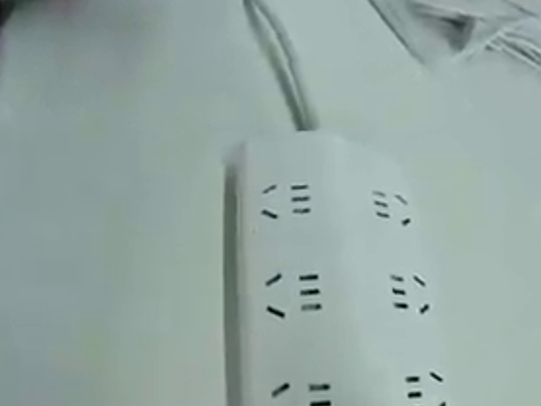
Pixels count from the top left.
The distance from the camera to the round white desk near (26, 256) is 18.4 cm.
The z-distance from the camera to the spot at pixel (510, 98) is 32.6 cm.
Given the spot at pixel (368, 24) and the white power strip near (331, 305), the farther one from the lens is the spot at pixel (368, 24).
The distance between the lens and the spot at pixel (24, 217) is 19.6 cm.
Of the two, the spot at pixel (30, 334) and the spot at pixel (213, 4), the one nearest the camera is the spot at pixel (30, 334).
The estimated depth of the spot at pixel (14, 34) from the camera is 28.1 cm.
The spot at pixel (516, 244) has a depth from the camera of 23.4 cm.
